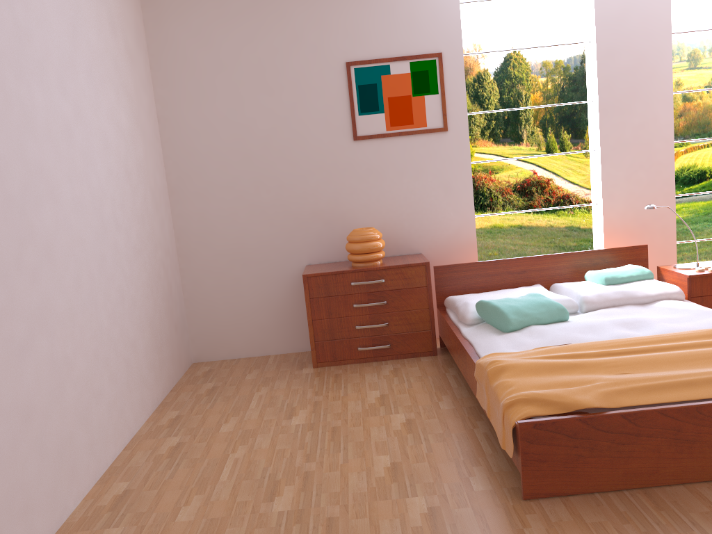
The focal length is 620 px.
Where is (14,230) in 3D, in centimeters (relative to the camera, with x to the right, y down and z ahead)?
(-125, -13, 225)

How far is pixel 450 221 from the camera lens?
4.29 meters

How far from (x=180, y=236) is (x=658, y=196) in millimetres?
3333

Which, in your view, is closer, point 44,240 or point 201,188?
point 44,240

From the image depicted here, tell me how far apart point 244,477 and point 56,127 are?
1.71 meters

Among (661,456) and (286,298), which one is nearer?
(661,456)

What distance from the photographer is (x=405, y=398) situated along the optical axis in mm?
3327

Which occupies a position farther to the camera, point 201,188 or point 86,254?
point 201,188

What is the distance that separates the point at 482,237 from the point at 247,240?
298 centimetres

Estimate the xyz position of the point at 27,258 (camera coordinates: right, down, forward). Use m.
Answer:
(-1.24, -0.03, 2.32)

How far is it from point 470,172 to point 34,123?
2.73 metres

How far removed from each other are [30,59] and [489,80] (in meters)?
4.66

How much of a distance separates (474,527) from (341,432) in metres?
1.00

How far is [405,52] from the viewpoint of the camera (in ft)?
13.5

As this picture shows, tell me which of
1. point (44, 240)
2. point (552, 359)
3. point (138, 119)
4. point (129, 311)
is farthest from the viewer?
point (138, 119)

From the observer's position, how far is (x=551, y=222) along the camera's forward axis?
6384 mm

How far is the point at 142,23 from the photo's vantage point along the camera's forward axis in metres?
4.03

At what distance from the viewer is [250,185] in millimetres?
4235

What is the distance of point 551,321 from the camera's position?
3.33 m

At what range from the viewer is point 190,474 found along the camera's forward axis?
269 centimetres

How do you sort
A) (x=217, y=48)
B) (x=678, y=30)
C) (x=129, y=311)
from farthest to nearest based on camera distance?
1. (x=678, y=30)
2. (x=217, y=48)
3. (x=129, y=311)

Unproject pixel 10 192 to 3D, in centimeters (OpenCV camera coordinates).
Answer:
(-126, -27, 225)

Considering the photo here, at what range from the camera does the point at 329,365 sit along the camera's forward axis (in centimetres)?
401
